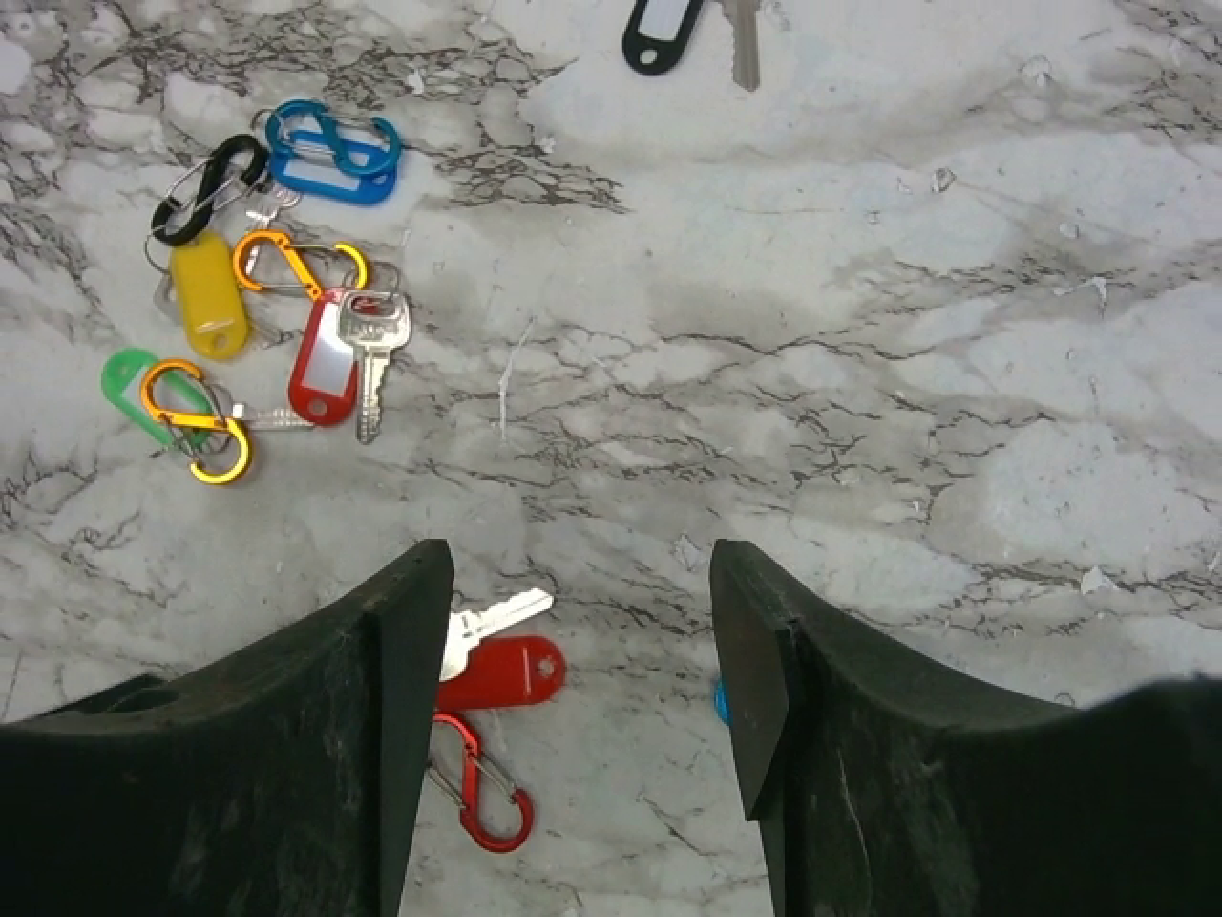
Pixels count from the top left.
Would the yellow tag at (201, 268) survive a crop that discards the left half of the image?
no
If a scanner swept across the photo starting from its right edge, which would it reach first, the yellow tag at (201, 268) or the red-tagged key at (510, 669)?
the red-tagged key
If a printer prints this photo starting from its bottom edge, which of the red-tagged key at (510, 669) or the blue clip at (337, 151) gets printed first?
the red-tagged key
